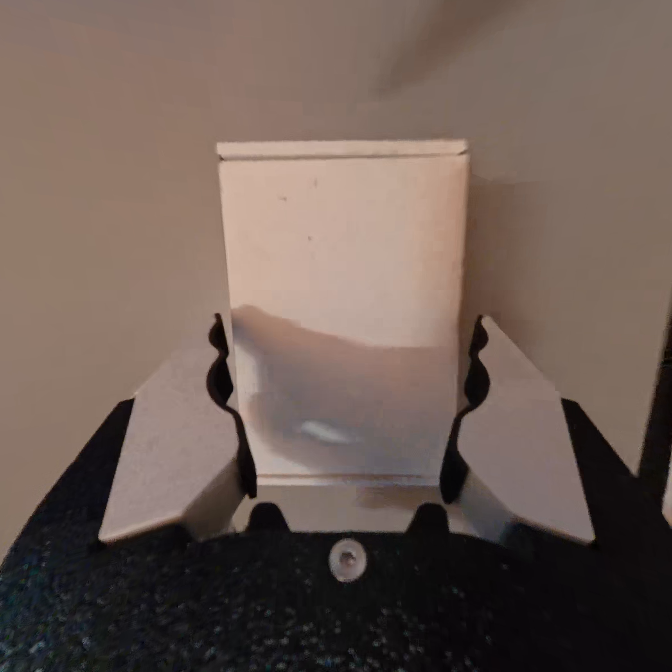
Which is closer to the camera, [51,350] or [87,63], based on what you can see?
[87,63]

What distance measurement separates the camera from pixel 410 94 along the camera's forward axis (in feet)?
0.575

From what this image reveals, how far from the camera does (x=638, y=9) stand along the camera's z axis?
158 millimetres

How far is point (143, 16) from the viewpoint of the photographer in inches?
7.24

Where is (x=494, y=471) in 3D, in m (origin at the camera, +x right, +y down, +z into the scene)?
(0.035, 0.029, 0.066)

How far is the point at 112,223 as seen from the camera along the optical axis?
0.202 m

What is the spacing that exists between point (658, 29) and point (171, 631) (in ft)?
0.977

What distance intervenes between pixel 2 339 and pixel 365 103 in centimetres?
27.2

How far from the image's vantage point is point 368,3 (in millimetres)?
171

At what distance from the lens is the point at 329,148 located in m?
0.132

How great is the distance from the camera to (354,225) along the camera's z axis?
0.135 m

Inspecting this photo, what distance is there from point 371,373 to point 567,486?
8.8cm

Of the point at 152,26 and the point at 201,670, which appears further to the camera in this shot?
the point at 152,26

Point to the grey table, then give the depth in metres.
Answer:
[97,171], 0.198 metres

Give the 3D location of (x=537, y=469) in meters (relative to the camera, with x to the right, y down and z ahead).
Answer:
(0.044, 0.029, 0.065)

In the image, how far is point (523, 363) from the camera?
96mm

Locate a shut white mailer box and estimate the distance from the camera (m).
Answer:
(340, 252), 0.137 m

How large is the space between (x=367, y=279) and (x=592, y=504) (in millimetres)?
105

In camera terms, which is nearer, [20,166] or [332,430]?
[332,430]
